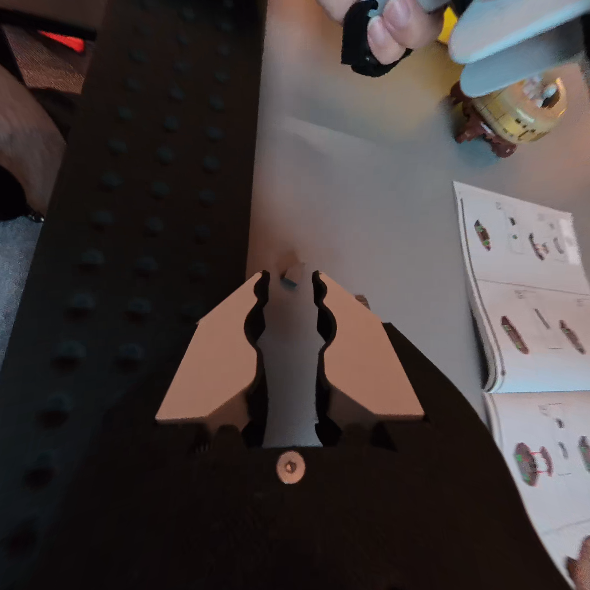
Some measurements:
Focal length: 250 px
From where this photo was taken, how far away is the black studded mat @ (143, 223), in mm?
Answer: About 128mm.
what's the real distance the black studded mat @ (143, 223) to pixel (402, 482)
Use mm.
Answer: 147mm or so.
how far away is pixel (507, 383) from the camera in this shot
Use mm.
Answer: Estimated at 194mm.
